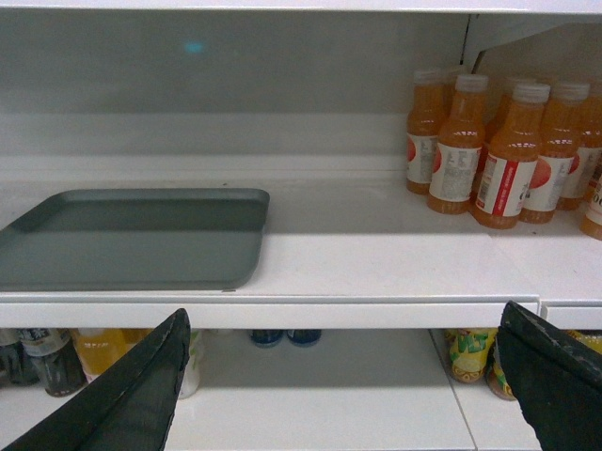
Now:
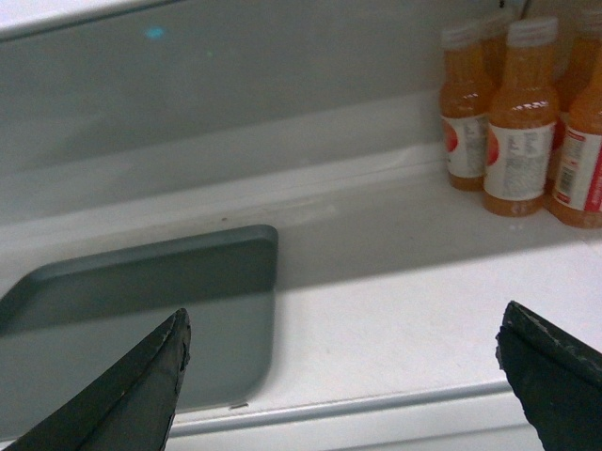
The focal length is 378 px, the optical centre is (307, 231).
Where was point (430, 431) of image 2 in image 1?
[358, 325]
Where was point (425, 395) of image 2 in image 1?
[359, 298]
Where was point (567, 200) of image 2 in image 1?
[483, 206]
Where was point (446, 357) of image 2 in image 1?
[377, 281]
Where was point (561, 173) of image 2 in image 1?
[481, 185]
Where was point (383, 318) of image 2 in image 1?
[339, 257]
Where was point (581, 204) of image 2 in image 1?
[491, 209]
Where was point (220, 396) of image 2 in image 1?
[215, 284]
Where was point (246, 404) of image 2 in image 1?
[234, 290]
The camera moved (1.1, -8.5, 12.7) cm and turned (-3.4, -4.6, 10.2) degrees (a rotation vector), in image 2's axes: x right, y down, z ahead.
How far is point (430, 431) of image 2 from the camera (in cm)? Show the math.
Same point in image 1: (358, 325)
Lens distortion: small
With the camera's turn undone = (358, 325) rotated by (3.4, 4.6, -10.2) degrees = (402, 290)
Disparity in y = 290 - 431 = -141 px
Pixels from centre = 290 - 231 = 59 px
Depth = (focal length · move down - pixels from centre · move ahead) / disparity = (378 · (-8.5) - 59 · 12.7) / (-141) = (-3213 - 749.3) / (-141) = -3962.3 / (-141) = 28.1 cm
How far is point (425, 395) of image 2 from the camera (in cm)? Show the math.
Same point in image 1: (359, 298)
Lens distortion: small
With the camera's turn undone = (359, 298) rotated by (3.4, 4.6, -10.2) degrees = (399, 263)
Disparity in y = 263 - 395 = -132 px
Pixels from centre = 263 - 231 = 32 px
Depth = (focal length · move down - pixels from centre · move ahead) / disparity = (378 · (-8.5) - 32 · 12.7) / (-132) = (-3213 - 406.4) / (-132) = -3619.4 / (-132) = 27.4 cm
